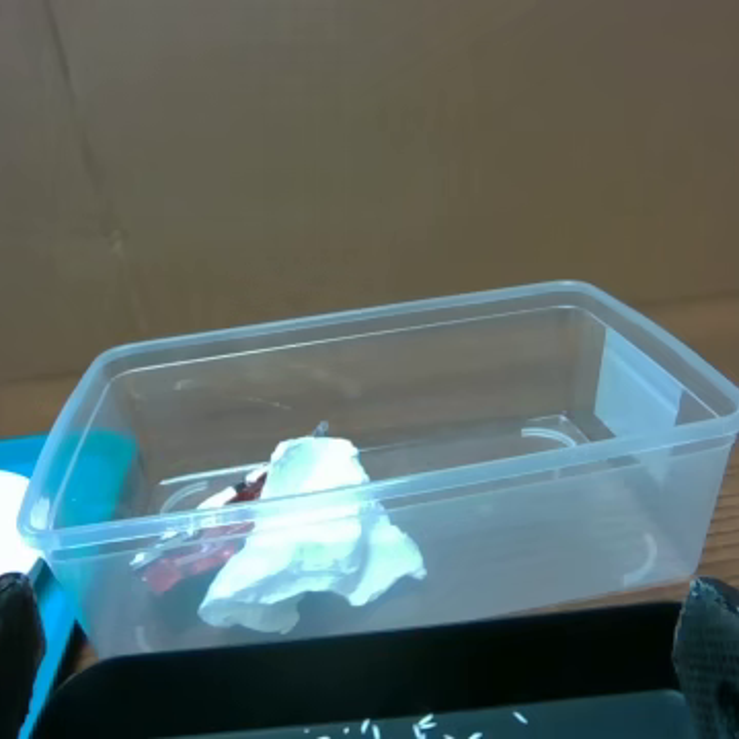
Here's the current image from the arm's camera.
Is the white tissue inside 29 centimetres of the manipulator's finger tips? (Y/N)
Y.

